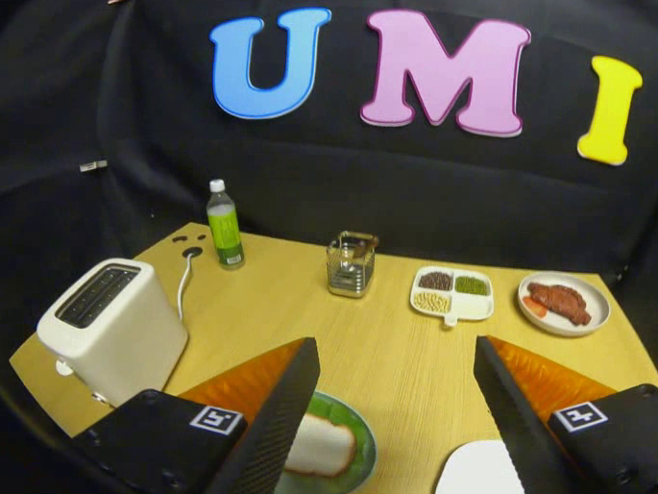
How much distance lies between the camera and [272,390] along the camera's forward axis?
10.7 centimetres

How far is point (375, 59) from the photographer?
0.536 metres

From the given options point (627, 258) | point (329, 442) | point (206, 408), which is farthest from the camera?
point (627, 258)

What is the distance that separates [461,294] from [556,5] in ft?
2.466

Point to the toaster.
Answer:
[114, 329]

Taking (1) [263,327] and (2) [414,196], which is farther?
(2) [414,196]

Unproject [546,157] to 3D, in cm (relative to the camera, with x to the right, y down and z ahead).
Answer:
(44.8, -21.5, 52.1)

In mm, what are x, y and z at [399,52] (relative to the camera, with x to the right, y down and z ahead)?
(118, -449, 510)

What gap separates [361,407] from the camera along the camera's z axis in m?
0.363

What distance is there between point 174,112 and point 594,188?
44.03 inches

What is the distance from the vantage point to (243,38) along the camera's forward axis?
0.590m

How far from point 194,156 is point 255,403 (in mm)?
854

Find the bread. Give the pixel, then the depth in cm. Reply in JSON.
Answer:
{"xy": [322, 447], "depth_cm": 28.8}

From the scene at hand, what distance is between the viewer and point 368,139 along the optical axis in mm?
631

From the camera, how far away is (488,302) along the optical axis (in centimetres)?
50.8

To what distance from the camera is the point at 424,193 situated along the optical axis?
653 millimetres

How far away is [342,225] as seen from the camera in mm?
755

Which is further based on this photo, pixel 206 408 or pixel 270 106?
pixel 270 106

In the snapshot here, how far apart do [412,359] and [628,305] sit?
28.07 inches
